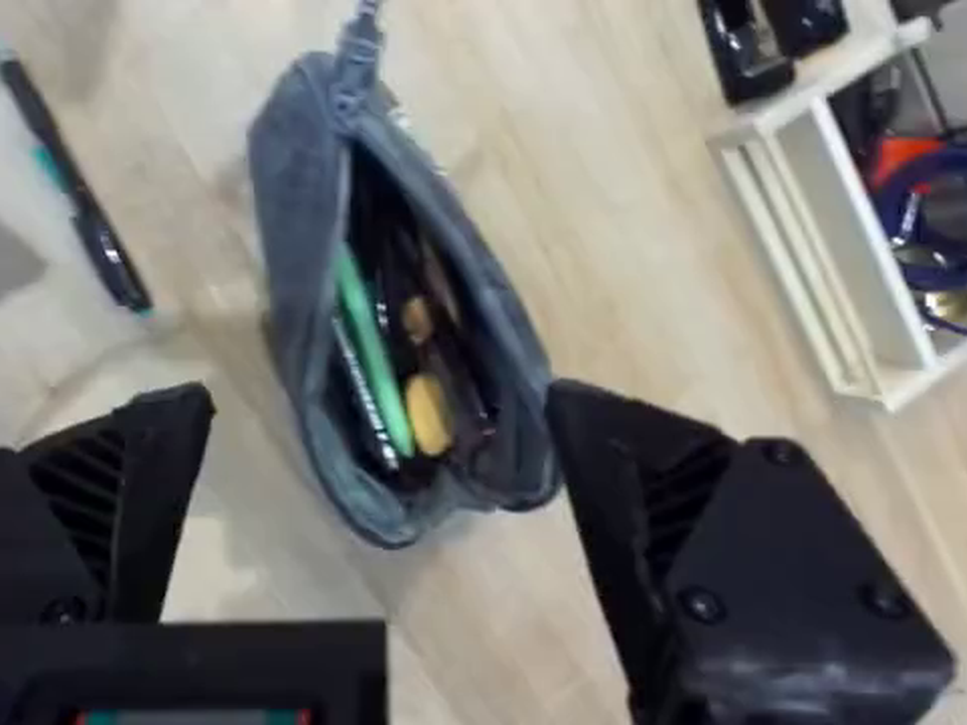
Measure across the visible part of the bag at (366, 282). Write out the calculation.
Physical size ~ 22.3 cm
Opposite edges: (273, 92), (479, 511)
Size in pixels = sqrt((479 - 273)**2 + (511 - 92)**2) = 467 px
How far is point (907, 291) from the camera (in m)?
0.422
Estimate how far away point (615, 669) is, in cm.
43.7
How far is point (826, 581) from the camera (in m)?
0.103
